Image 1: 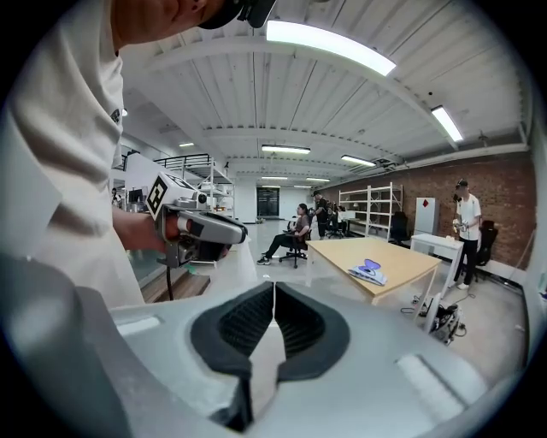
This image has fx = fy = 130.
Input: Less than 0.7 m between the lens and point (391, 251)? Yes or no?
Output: No
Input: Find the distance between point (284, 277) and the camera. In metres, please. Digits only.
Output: 2.05
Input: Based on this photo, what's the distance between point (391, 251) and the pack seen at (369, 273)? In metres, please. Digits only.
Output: 0.74
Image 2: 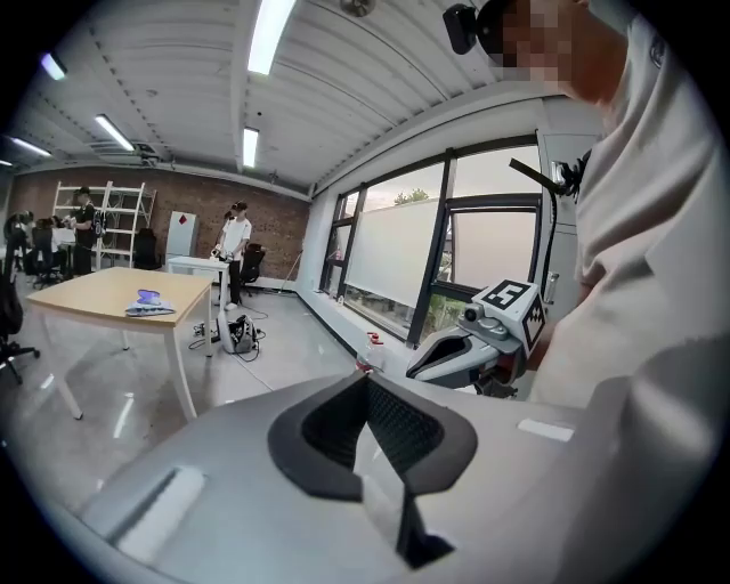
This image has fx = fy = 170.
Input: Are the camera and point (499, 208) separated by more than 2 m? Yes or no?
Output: No
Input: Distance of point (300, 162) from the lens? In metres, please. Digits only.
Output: 2.89
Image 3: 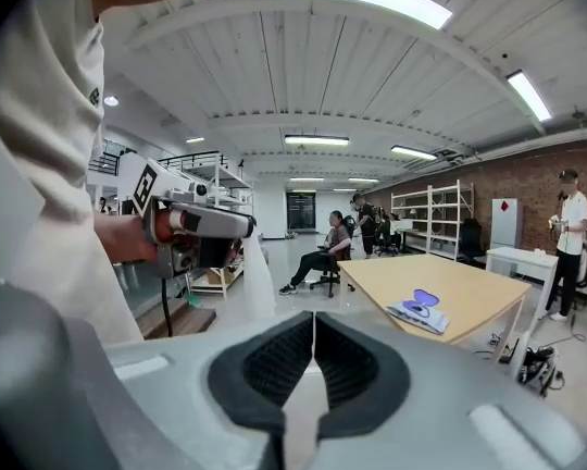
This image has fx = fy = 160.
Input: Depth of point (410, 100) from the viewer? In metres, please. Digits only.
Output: 1.64
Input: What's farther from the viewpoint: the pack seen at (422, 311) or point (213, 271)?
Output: point (213, 271)
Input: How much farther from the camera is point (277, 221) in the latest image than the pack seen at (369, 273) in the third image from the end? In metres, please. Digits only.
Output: 4.81
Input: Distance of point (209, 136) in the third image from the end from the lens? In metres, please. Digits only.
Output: 2.46
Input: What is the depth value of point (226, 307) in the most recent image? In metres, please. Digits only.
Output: 2.05
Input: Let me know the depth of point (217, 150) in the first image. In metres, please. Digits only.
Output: 3.51
